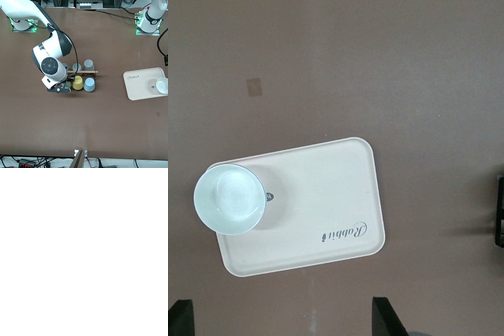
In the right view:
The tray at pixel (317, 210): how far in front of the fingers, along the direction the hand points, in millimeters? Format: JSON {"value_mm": 390}
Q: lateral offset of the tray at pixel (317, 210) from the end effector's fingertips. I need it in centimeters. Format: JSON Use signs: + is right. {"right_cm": 3.4}
